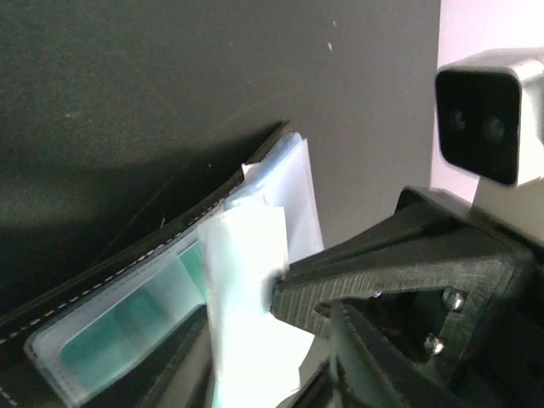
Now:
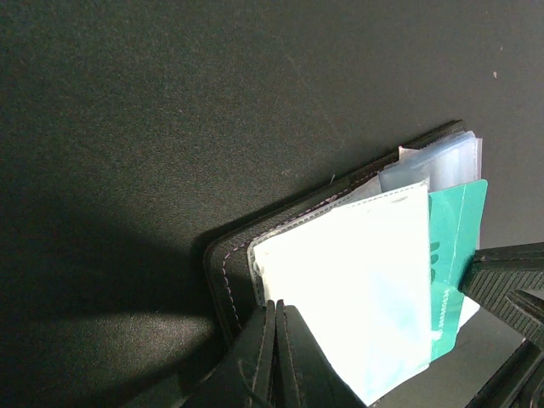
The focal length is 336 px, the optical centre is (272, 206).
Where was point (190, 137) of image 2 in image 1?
out of view
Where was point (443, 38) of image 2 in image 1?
out of view
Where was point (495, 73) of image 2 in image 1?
[330, 45]
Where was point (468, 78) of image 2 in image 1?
[301, 44]
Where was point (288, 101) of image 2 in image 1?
[70, 27]
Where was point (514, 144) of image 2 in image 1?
[354, 113]
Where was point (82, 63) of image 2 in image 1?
out of view
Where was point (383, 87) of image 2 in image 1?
[203, 34]
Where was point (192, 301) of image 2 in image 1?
out of view
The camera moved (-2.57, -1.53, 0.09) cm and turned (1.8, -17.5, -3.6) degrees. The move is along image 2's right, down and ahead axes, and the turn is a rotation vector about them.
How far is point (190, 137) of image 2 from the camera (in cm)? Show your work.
Match in image 1: out of view, so can't triangulate
Depth ~ 7.9 cm
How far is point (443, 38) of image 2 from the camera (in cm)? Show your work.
Match in image 1: out of view, so can't triangulate
Depth ~ 15.1 cm
